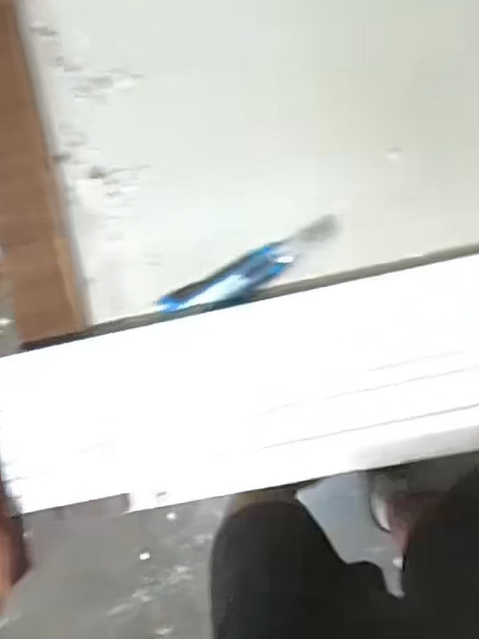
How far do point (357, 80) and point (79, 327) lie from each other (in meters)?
0.351

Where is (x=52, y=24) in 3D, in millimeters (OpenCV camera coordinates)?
(-166, -264, 660)

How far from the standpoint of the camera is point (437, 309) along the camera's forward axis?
61.0 cm

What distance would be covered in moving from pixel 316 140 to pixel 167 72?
0.153 m

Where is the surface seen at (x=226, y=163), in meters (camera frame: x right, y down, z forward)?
(-0.011, -0.148, 0.671)

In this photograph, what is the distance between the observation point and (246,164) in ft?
2.206

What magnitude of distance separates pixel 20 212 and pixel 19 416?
185 millimetres

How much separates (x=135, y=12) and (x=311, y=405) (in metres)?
0.402

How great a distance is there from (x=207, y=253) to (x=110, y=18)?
0.742ft

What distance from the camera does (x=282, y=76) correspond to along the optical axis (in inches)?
25.99

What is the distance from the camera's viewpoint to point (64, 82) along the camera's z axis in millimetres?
667

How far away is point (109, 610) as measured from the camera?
1.492m

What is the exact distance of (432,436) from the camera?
62.3 cm

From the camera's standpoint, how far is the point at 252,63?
66.2cm

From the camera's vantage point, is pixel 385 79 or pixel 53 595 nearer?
pixel 385 79

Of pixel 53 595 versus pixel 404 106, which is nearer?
pixel 404 106

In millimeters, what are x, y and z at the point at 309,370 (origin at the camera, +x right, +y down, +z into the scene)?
(70, 52, 660)

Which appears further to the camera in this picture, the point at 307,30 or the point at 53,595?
the point at 53,595

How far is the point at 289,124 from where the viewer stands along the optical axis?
2.189ft

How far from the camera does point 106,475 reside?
0.636 m

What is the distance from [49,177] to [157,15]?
181mm
